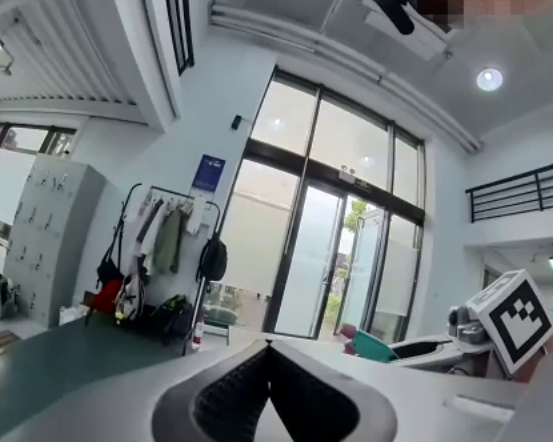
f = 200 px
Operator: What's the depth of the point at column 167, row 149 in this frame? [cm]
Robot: 224.5
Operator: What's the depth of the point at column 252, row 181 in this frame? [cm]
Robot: 276.8
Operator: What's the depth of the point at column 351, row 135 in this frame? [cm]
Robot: 334.5
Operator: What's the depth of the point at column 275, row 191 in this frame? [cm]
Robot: 282.2
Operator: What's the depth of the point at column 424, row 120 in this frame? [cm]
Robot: 343.9
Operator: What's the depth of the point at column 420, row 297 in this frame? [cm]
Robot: 289.7
